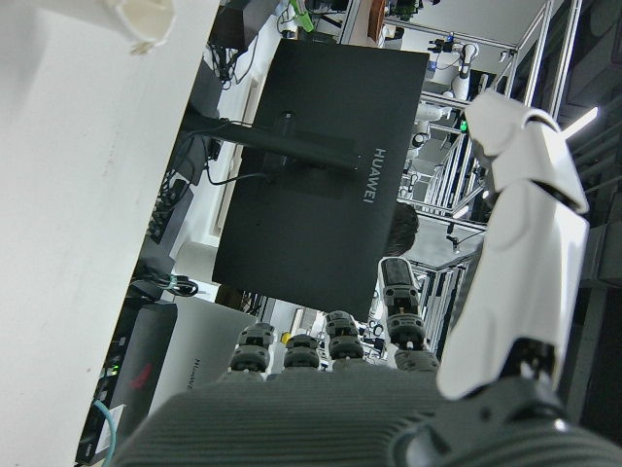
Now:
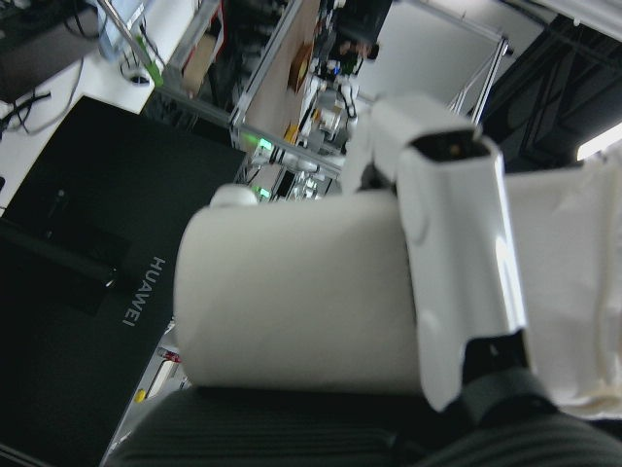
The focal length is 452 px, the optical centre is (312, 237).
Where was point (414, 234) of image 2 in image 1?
moved
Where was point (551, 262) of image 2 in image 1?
out of view
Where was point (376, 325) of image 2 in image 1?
out of view
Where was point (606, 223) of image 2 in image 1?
out of view
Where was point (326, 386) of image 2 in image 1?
out of view
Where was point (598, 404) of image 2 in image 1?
out of view
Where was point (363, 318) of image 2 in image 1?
out of view
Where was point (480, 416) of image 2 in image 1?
on the gripper
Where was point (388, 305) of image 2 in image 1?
out of view
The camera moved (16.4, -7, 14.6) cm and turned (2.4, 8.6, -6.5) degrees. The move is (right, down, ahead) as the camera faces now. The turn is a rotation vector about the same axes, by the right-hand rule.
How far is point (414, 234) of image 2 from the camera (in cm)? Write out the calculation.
In image 1: it moved, so can't triangulate
Depth ≈ 8.9 cm
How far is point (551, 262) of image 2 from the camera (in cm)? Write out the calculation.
In image 1: out of view, so can't triangulate
Depth ≈ 10.1 cm
